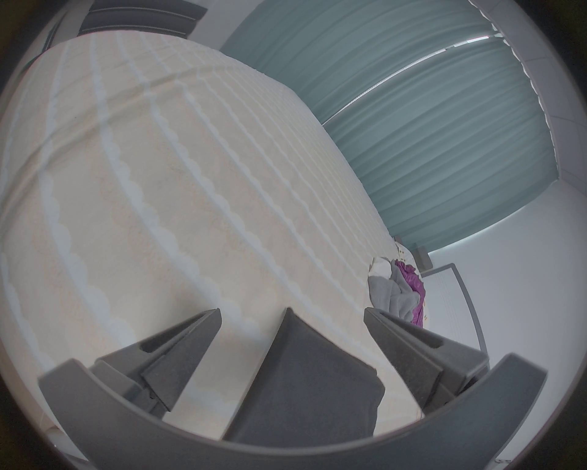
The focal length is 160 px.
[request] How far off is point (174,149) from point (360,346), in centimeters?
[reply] roughly 44.6 centimeters
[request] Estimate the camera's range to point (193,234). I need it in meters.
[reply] The camera is 0.138 meters from point (193,234).
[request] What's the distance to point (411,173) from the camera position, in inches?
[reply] The camera is 45.1 inches from point (411,173).
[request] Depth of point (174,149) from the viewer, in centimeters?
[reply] About 14.7 centimeters.
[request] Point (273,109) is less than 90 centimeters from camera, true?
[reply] yes
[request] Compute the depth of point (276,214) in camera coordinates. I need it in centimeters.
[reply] Somewhere near 24.0 centimeters.
